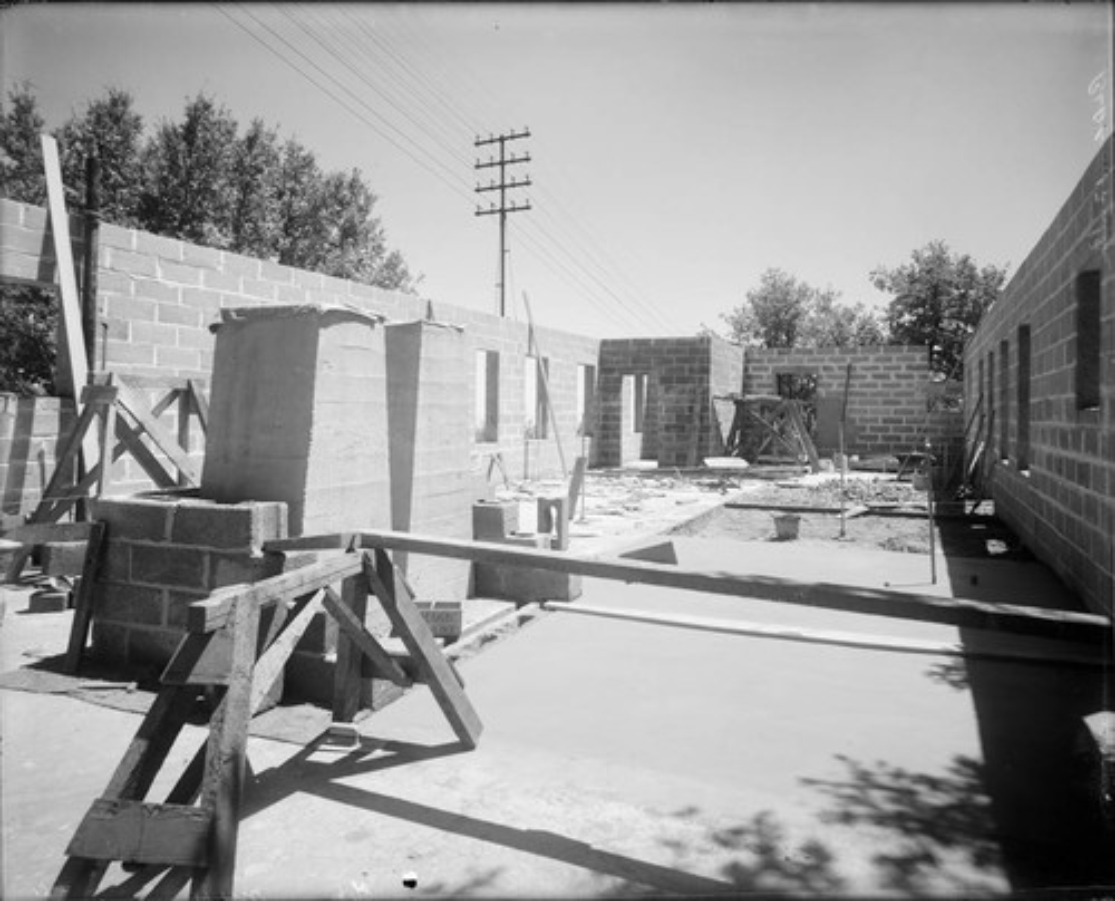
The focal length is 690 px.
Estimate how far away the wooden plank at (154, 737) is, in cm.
208.0
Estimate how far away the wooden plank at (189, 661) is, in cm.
211.9
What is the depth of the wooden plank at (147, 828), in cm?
187.5
